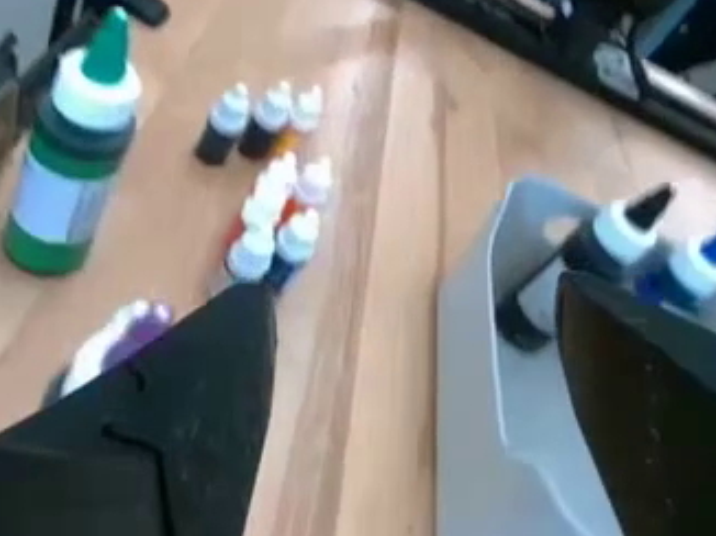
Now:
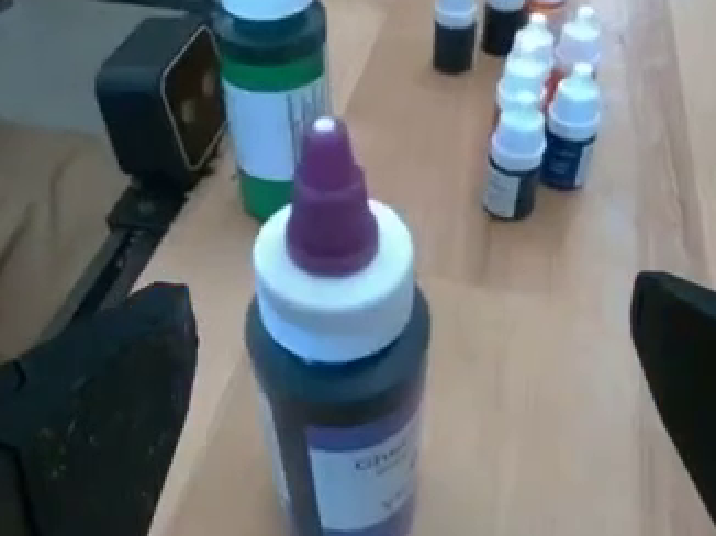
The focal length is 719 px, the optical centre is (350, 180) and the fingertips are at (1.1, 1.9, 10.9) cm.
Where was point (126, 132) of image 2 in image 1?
out of view
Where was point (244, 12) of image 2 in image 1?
[71, 114]
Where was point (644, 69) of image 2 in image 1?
[353, 202]
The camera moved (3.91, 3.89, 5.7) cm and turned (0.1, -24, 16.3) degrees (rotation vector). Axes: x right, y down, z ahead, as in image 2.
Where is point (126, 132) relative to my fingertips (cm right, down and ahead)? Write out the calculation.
Same point in image 1: out of view, so can't triangulate
Depth ≈ 24.9 cm
Right of the camera = (x - centre x) · depth / focal length = (126 - 350) · 24.9 / 719 = -7.8 cm
Down from the camera = (y - centre y) · depth / focal length = (132 - 180) · 24.9 / 719 = -1.7 cm
From the fingertips = (right, down, depth) - fingertips = (-7.8, -1.7, 24.9) - (1.1, 1.9, 10.9) = (-8.9, -3.6, 14.0) cm
Between the fingers? no
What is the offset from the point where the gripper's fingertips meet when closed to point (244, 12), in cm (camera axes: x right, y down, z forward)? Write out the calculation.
Same point in image 1: (71, 114)
Lens distortion: small
Corrected for the turn = (71, 114) rotated by (-0.1, 24, -16.3) degrees = (375, 154)
Parallax in y = 154 - 12 = 142 px
Pixels from centre = 154 - 180 = -26 px
Depth = (focal length · move down - pixels from centre · move ahead) / parallax = (719 · 3.89 - (-26) · 5.7) / 142 = (2796.91 - (-148.2)) / 142 = 2945.11 / 142 = 20.7 cm
Right of the camera = (x - centre x) · depth / focal length = (244 - 350) · 20.7 / 719 = -3.1 cm
Down from the camera = (y - centre y) · depth / focal length = (12 - 180) · 20.7 / 719 = -4.8 cm
From the fingertips = (right, down, depth) - fingertips = (-3.1, -4.8, 20.7) - (1.1, 1.9, 10.9) = (-4.2, -6.7, 9.8) cm
Between the fingers? no
